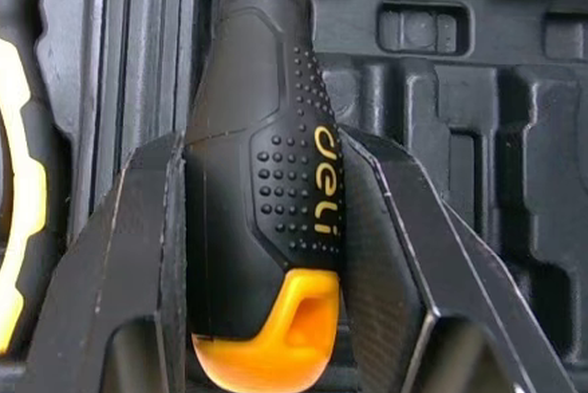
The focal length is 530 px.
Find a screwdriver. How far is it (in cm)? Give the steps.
Pixel: (256, 73)
Endpoints: (193, 102), (329, 99)
Apparent size = √((329 − 193)² + (102 − 99)²) = 136 px
Real size ≈ 2.3 cm
Depth = focal length × real size ÷ apparent size = 530 × 2.3 ÷ 136 = 9.0 cm
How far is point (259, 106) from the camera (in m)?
0.081
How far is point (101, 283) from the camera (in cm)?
5.8
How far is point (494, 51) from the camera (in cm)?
13.6
